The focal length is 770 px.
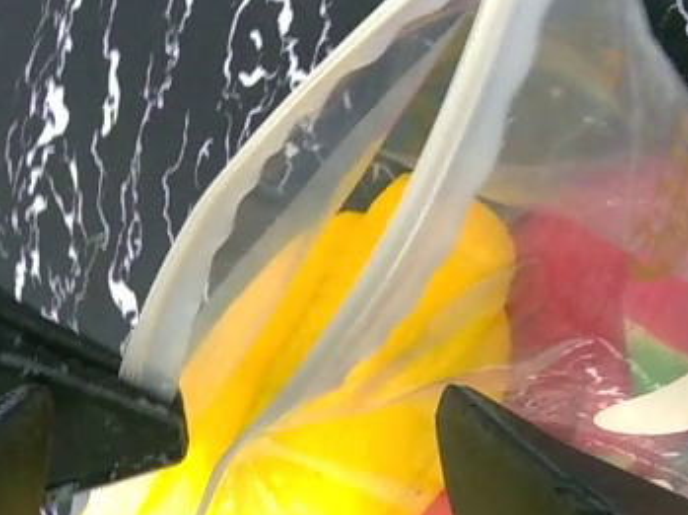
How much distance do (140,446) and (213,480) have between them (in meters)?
0.019

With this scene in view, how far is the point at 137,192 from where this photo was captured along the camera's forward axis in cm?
45.9

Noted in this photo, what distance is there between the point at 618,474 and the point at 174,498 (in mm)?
110

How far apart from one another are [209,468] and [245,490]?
0.010 metres

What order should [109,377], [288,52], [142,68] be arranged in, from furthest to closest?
[142,68]
[288,52]
[109,377]

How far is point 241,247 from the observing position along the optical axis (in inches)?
6.06

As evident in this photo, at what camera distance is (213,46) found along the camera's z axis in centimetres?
43.9

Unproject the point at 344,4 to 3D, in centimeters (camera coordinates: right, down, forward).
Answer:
(-0.1, -12.7, 40.1)

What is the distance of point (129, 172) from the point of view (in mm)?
464

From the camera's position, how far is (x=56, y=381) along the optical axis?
0.471ft

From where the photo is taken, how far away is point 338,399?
0.563 ft

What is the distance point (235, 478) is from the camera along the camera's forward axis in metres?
0.175

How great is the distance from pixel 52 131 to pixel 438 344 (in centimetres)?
39.2

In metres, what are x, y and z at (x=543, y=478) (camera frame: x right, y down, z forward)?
(0.025, 0.028, 0.099)

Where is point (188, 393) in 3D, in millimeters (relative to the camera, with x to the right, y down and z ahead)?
(-35, 30, 168)

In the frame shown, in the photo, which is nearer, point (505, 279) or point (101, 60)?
point (505, 279)

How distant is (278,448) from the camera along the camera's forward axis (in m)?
0.175

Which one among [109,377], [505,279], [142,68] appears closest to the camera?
[109,377]

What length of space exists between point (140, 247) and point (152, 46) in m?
0.121

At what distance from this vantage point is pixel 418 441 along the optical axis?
0.182 metres

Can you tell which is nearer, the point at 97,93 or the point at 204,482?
the point at 204,482

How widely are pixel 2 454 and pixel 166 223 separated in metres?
0.343
